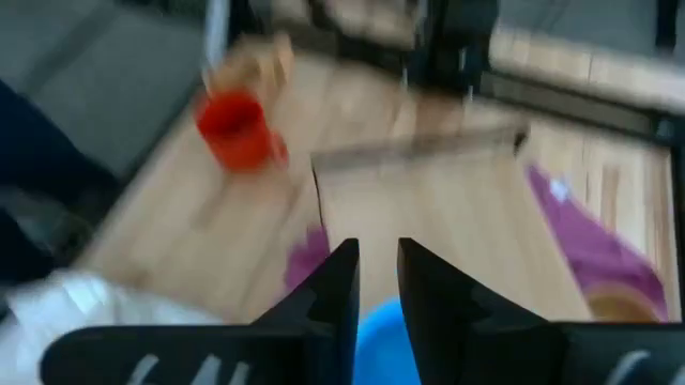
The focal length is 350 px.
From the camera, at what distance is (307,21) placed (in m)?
0.64

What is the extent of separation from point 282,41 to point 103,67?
1597 millimetres

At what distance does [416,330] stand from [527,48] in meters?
0.69

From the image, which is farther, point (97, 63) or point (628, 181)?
point (97, 63)

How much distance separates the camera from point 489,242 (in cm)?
30.5

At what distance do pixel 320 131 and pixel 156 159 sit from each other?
250 mm

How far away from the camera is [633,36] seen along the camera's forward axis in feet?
6.24

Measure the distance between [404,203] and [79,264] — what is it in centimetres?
42.3

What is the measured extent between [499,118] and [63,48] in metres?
2.12

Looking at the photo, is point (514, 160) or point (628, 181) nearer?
point (514, 160)

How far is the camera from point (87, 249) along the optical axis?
0.45m

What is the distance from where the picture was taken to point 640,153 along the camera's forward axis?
1.725ft

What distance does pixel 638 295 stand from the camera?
0.42 meters

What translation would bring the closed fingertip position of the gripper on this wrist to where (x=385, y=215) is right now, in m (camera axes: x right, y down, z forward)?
(0.022, 0.002, 0.207)

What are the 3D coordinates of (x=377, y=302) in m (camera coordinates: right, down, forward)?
(0.022, 0.088, 0.281)

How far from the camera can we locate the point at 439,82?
574 mm

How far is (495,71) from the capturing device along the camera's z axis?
58.9 cm

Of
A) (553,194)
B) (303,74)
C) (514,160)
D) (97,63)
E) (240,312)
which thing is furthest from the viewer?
(97,63)

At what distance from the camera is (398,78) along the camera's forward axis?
23.61 inches

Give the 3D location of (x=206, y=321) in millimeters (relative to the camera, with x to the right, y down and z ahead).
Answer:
(-158, 141, 379)

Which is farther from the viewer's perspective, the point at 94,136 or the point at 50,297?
the point at 94,136

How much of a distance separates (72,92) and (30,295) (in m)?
1.64

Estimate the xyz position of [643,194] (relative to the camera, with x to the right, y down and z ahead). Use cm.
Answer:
(42.0, 0.2, 49.3)

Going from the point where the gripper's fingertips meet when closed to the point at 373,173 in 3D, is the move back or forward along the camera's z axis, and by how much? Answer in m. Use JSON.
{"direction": "forward", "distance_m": 0.226}

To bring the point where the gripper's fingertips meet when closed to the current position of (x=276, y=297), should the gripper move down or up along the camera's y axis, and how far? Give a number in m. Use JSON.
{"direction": "down", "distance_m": 0.111}

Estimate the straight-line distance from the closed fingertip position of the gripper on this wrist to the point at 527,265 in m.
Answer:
0.24

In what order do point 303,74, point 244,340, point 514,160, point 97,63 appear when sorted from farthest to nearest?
point 97,63, point 303,74, point 514,160, point 244,340
